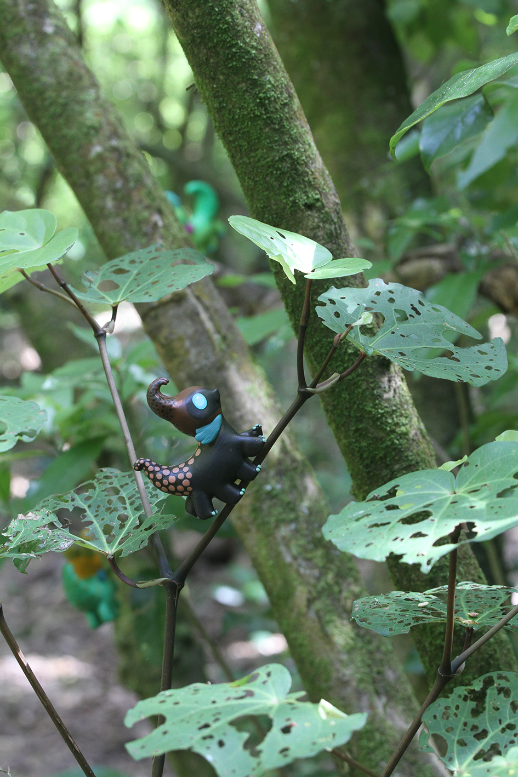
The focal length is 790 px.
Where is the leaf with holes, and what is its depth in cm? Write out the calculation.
Position in the image: (413, 332)
Edges: (321, 295), (505, 370)
Size in pixels = √((505 − 321)² + (370 − 295)²) = 199 px
Real size ≈ 9.7 cm
Depth = focal length × real size / size in pixels = 790 × 9.7 / 199 = 38.5 cm
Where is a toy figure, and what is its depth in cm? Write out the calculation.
Position in the image: (209, 452)
Edges: (165, 377), (215, 514)
Size in pixels = √((215 − 165)² + (514 − 377)²) = 146 px
Real size ≈ 7.2 cm
Depth = focal length × real size / size in pixels = 790 × 7.2 / 146 = 39.0 cm
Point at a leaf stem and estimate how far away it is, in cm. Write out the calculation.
Position in the image: (121, 416)
Edges: (49, 264), (168, 576)
Size in pixels = √((168 − 49)² + (576 − 264)²) = 334 px
Real size ≈ 17.5 cm
Depth = focal length × real size / size in pixels = 790 × 17.5 / 334 = 41.4 cm
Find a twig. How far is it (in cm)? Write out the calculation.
Position in the image: (449, 607)
Edges: (445, 675), (457, 526)
Size in pixels = √((457 − 445)² + (675 − 526)²) = 149 px
Real size ≈ 6.3 cm
Depth = focal length × real size / size in pixels = 790 × 6.3 / 149 = 33.4 cm
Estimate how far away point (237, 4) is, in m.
0.43
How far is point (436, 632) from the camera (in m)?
0.46
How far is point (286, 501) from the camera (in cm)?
59.3
